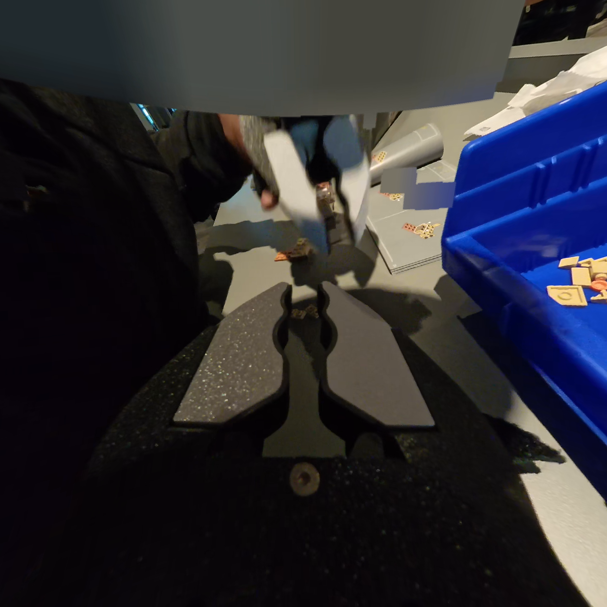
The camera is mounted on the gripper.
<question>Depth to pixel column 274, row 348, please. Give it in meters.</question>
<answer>0.085</answer>
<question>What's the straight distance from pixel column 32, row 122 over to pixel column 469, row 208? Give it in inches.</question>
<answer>10.8</answer>
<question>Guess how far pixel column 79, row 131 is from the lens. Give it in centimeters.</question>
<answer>18.2</answer>
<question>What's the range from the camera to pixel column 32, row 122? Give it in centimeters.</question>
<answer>16.0</answer>
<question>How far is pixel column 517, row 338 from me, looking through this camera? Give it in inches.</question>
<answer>5.0</answer>
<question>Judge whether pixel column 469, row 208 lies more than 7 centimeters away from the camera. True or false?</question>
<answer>True.</answer>
